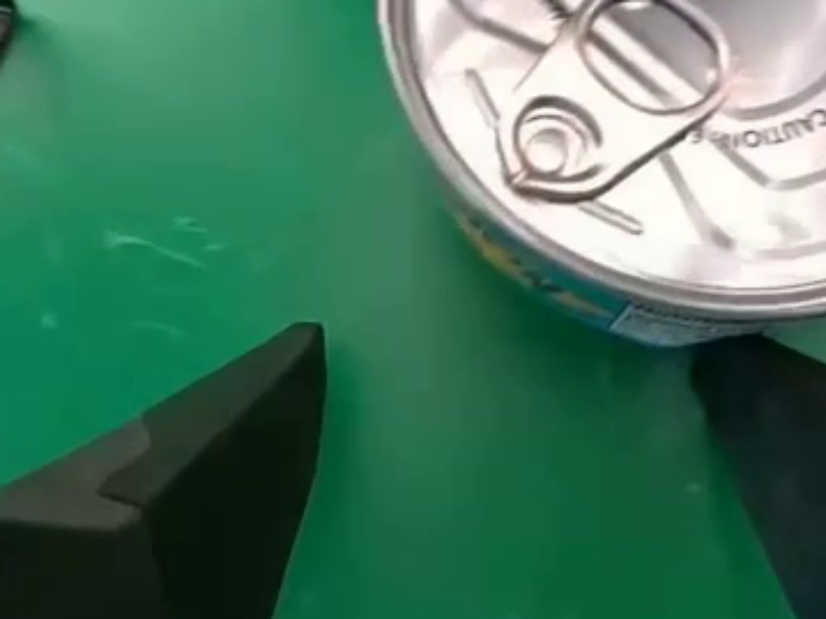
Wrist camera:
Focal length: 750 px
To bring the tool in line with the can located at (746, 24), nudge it right.
